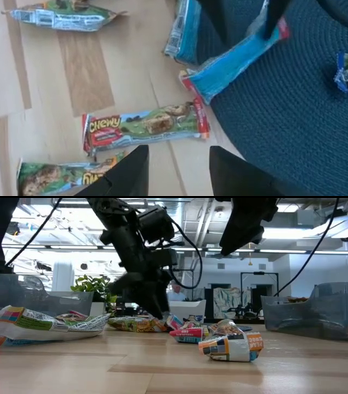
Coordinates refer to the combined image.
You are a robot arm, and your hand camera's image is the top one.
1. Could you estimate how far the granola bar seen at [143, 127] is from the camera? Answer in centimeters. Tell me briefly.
Approximately 23.3 centimeters.
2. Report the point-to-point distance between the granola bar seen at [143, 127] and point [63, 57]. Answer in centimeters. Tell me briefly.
Roughly 13.3 centimeters.
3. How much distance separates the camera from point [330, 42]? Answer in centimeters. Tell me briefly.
About 27.8 centimeters.
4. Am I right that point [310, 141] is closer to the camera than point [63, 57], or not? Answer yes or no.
yes
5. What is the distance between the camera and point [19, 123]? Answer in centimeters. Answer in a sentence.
That's 25.8 centimeters.
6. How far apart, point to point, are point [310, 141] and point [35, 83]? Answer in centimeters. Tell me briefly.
Just about 29.3 centimeters.
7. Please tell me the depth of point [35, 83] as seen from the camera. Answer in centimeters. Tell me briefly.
Roughly 27.3 centimeters.
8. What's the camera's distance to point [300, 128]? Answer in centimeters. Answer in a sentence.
The camera is 25.0 centimeters from point [300, 128].
